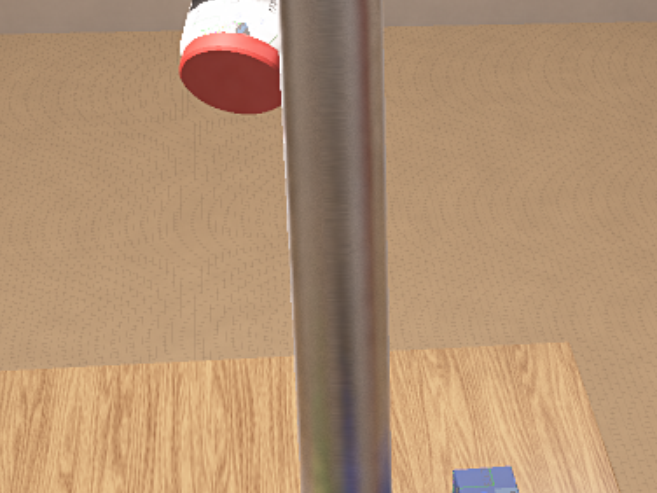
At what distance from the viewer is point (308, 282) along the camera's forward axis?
829 millimetres

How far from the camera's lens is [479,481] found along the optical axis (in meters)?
0.98

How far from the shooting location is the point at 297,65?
778 millimetres

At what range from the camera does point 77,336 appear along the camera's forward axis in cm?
281.6

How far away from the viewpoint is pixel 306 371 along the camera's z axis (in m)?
0.86

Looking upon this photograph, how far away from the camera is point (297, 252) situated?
0.83 m

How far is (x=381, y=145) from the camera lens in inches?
31.80

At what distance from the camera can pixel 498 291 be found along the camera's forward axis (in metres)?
2.92
